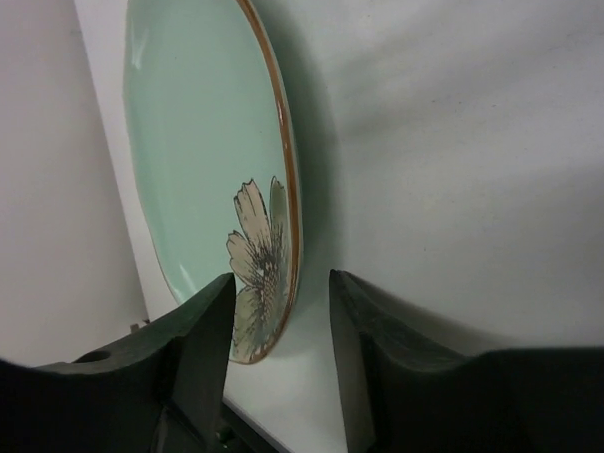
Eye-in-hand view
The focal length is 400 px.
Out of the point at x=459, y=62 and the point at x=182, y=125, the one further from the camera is the point at x=182, y=125.
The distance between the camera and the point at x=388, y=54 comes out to 109 millimeters.
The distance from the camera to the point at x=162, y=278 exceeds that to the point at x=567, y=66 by 306 millimeters.
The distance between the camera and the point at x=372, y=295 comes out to 136 millimeters.
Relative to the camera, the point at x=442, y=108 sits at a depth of 100 millimeters.
